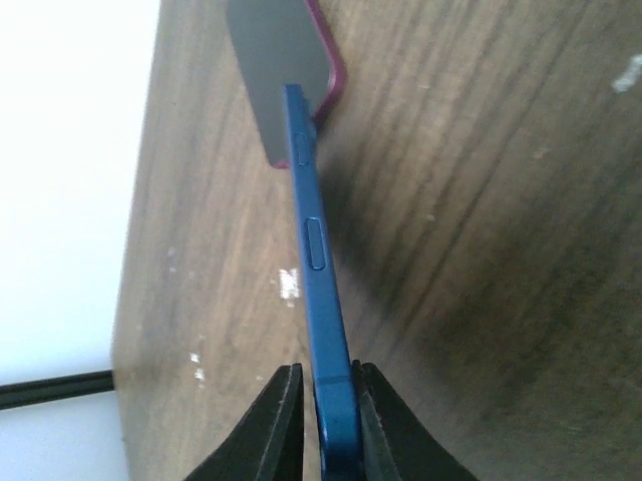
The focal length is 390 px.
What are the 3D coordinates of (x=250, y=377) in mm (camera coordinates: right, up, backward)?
(-48, -85, -251)

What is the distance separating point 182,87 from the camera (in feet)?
1.29

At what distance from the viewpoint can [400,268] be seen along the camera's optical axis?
14.9 cm

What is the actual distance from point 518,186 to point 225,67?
257 mm

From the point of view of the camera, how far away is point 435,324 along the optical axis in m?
0.14

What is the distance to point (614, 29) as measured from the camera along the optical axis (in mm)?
94

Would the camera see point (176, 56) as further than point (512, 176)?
Yes

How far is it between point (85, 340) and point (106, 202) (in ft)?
0.90

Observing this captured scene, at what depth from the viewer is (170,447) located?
398 mm

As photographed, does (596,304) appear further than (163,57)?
No

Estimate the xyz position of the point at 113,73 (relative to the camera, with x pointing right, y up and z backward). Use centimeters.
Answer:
(-27.2, 22.0, -50.1)

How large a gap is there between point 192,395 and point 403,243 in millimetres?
280

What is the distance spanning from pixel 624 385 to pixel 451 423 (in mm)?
54

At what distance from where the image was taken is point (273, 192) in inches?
9.10

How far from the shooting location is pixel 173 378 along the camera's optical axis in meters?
0.39

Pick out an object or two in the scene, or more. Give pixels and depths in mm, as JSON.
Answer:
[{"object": "blue-edged slim phone", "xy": [316, 261], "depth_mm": 95}]

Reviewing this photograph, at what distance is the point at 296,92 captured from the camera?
14.9cm

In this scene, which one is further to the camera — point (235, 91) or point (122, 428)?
point (122, 428)
